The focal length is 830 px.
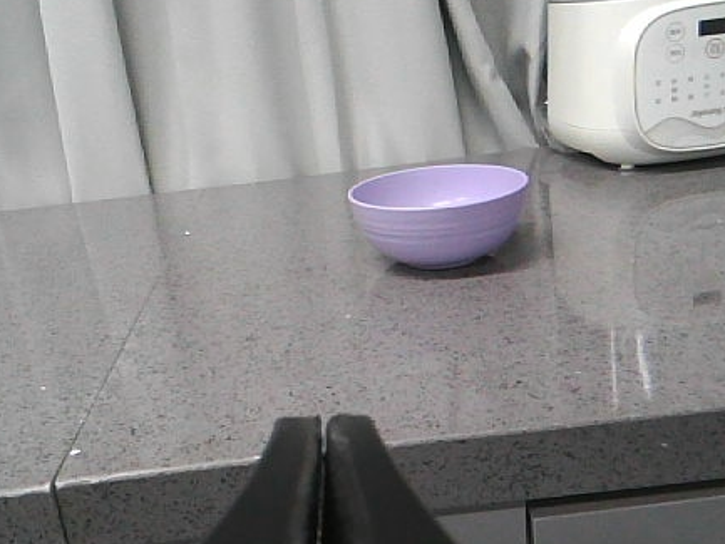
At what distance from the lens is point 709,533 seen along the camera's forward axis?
44.2cm

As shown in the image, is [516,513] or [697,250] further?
[697,250]

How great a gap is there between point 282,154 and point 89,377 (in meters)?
0.549

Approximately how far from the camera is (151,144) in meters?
0.997

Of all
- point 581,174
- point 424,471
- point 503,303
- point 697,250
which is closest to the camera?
point 424,471

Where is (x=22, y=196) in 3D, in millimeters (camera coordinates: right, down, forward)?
(-411, -91, 1000)

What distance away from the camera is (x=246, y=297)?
0.616 m

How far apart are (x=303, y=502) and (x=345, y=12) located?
0.942 metres

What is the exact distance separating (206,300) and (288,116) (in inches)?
17.16

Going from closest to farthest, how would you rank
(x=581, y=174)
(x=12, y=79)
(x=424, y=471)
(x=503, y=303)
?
(x=424, y=471) < (x=503, y=303) < (x=581, y=174) < (x=12, y=79)

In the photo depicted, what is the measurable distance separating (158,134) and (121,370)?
0.542 metres

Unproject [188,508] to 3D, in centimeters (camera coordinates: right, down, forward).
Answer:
(-8.4, 11.4, 40.2)

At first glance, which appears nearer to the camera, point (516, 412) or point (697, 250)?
point (516, 412)

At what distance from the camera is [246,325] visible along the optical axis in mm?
562

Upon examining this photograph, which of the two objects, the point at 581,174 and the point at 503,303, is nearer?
the point at 503,303

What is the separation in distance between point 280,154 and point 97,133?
215 millimetres

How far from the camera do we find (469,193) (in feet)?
2.229

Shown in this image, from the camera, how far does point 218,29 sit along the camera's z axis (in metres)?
0.963

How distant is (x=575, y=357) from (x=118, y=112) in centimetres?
68.0

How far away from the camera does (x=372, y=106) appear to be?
3.306 ft

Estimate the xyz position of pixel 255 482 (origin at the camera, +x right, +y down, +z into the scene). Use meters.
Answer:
(-0.012, 0.024, 0.096)

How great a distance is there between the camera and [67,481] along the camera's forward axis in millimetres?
396

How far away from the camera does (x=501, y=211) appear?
0.586 m
